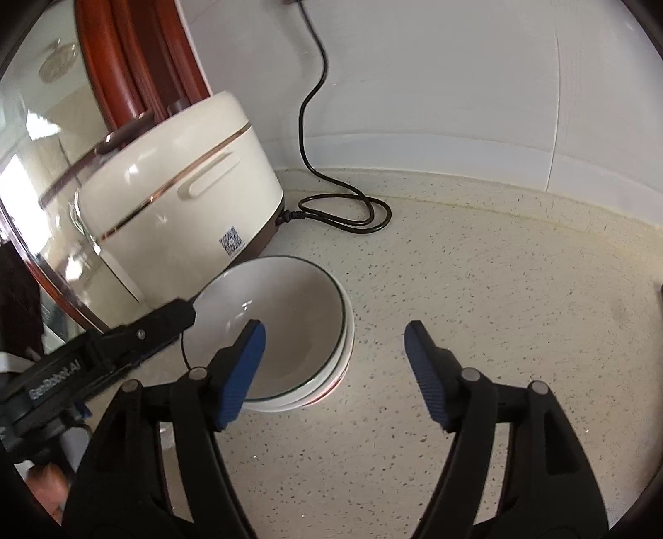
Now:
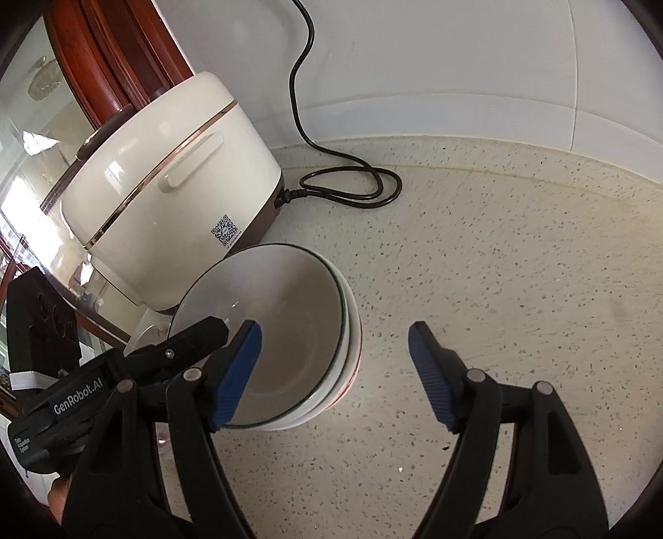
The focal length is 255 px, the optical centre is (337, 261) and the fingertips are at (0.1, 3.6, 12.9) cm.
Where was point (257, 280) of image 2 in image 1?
[264, 286]
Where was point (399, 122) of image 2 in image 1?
[394, 158]
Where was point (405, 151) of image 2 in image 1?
[396, 184]
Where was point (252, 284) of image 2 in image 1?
[258, 289]
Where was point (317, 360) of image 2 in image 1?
[312, 359]
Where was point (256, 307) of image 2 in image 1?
[261, 309]
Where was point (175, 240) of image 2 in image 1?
[185, 245]
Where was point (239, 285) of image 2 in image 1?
[246, 289]
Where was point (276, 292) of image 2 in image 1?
[281, 297]
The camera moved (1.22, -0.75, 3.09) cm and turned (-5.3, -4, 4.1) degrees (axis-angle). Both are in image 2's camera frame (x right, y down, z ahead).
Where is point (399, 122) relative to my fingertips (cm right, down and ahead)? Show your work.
Same point in image 1: (394, 158)
Lens distortion: too large to triangulate
Depth ≈ 26.4 cm
Right of the camera ≈ 7.3 cm
Down from the camera ≈ -16.4 cm
Offset = (right, down, depth) - fingertips = (7.3, -16.4, 26.4) - (0.1, 3.6, 12.9) = (7.2, -20.0, 13.5) cm
If I closed now, would that point be between the fingertips? no
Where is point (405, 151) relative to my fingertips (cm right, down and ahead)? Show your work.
Same point in image 1: (396, 184)
Lens distortion: small
With the camera's turn undone = (396, 184) rotated by (5.3, 4, -4.1) degrees = (411, 151)
Shift in x = 411 - 405 = 6 px, too small to triangulate
Depth ≈ 28.3 cm
Right of the camera ≈ 8.2 cm
Down from the camera ≈ -13.5 cm
Offset = (right, down, depth) - fingertips = (8.2, -13.5, 28.3) - (0.1, 3.6, 12.9) = (8.1, -17.1, 15.4) cm
If I closed now, would that point be between the fingertips? no
